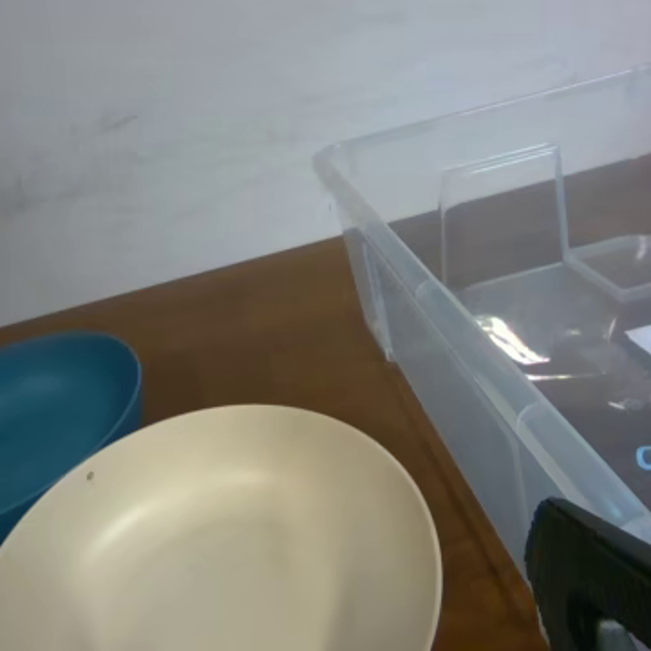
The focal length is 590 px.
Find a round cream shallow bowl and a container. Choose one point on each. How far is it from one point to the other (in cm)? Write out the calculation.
Round cream shallow bowl: pixel (235, 536), depth ≈ 31.3 cm
Container: pixel (588, 219), depth ≈ 46.5 cm
Difference across the image ≈ 33.9 cm
Depth difference = 46.5 − 31.3 = 15.2 cm
Total distance = √(difference across the image² + depth difference²) = √(33.9² + 15.2²) = 37.2 cm
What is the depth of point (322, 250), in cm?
60.6
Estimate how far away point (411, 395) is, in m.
0.383
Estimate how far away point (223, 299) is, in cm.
56.3
